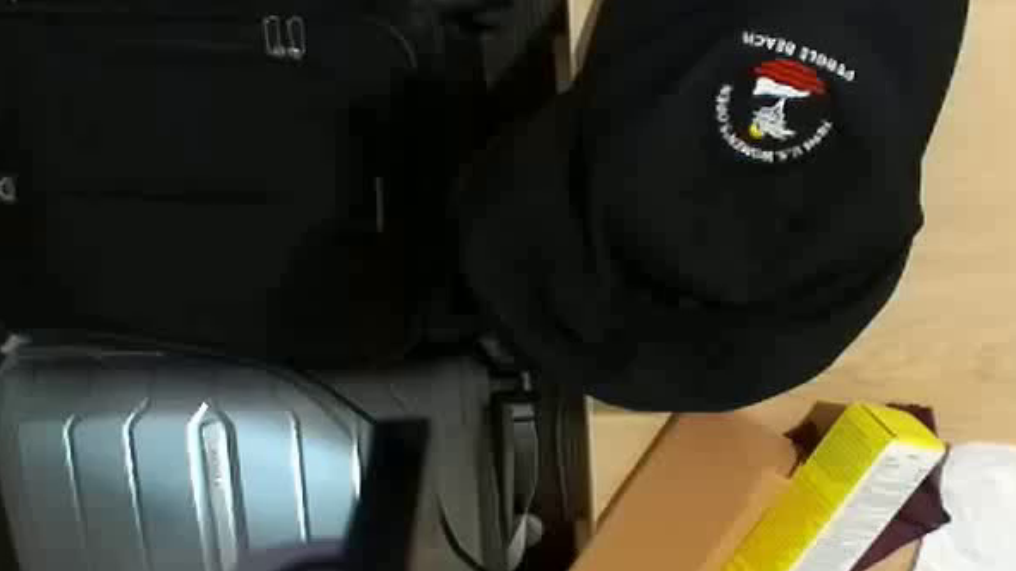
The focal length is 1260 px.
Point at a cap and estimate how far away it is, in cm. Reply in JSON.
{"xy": [690, 215], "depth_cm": 54.4}
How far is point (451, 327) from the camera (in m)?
1.253
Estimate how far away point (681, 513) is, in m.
0.646
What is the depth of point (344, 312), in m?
1.204
